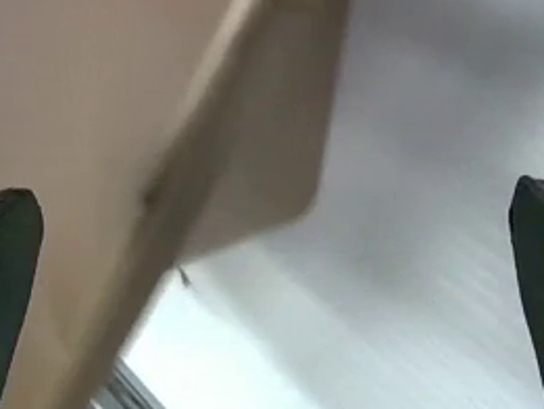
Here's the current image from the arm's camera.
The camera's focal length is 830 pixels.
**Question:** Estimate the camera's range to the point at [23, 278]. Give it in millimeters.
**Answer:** about 145 mm

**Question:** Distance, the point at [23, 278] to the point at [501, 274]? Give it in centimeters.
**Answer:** about 12.1 cm

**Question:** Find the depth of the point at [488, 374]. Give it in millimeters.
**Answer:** about 224 mm

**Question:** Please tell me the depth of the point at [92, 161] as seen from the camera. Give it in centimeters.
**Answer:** about 17.9 cm

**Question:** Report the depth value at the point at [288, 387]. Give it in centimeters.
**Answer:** about 29.6 cm

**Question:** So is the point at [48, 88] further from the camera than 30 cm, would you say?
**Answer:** no

